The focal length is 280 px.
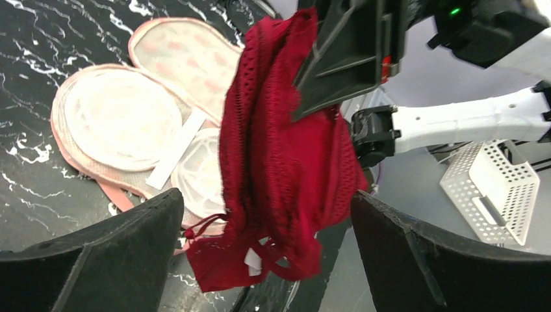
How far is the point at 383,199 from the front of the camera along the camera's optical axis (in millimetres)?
593

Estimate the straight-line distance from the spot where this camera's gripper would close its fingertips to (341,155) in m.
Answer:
0.080

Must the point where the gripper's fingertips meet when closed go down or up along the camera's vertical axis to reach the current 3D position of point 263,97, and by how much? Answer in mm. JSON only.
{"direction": "up", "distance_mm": 46}

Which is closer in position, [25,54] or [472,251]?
[472,251]

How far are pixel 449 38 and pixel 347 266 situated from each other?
38.6cm

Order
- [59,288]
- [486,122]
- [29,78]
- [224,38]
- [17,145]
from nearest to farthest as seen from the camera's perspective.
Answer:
[59,288]
[17,145]
[29,78]
[486,122]
[224,38]

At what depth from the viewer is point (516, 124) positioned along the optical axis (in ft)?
1.272

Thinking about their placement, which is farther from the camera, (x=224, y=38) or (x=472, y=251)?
(x=224, y=38)

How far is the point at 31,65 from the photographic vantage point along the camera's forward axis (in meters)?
0.381

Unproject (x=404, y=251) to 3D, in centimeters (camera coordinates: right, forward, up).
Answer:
(4.3, 8.8, -3.0)

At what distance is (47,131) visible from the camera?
362 mm

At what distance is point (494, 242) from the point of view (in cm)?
67.7

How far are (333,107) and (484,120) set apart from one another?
1.070 ft

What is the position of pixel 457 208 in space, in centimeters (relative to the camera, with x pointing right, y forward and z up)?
(47.4, 70.6, -12.6)

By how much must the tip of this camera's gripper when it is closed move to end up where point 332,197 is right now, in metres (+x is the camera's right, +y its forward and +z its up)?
(0.045, 0.044, -0.009)

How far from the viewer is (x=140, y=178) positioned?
15.06 inches

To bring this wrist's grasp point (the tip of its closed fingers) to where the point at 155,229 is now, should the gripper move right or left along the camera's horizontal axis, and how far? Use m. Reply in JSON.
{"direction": "left", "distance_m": 0.044}

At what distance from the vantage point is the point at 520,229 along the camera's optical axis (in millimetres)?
675

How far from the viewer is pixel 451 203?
0.704m

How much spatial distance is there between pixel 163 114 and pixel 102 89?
0.086m

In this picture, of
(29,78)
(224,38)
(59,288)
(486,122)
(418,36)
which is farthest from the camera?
(418,36)

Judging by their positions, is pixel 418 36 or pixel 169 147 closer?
pixel 169 147

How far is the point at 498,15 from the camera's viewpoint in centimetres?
23.8

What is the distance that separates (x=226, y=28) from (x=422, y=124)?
0.414 meters

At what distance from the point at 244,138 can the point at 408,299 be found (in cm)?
9.1

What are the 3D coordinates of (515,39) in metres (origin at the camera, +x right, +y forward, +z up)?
(0.226, 0.256, 0.110)
